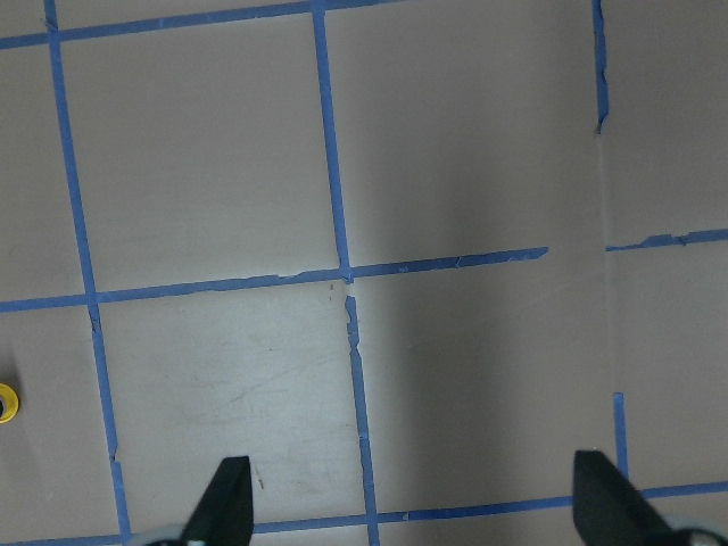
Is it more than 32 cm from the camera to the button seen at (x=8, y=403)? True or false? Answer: True.
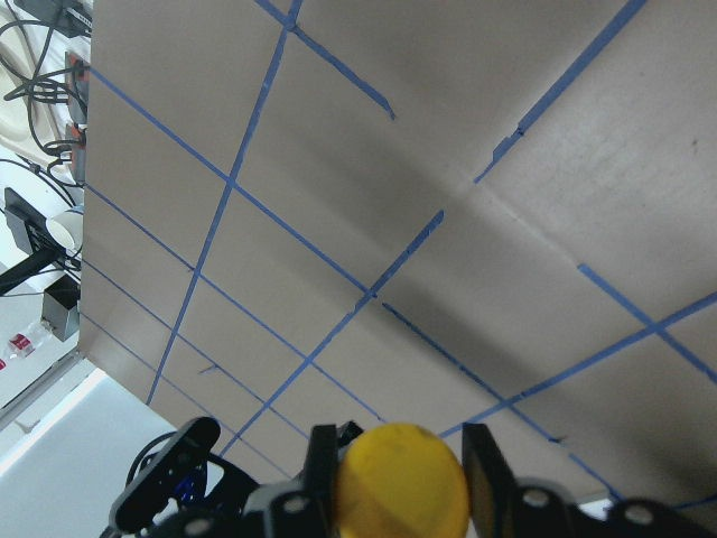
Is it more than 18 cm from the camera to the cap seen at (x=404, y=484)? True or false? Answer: False.
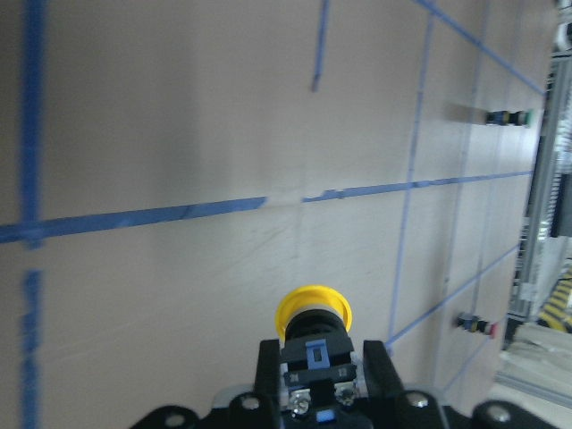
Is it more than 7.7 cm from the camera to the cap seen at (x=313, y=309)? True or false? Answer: True.
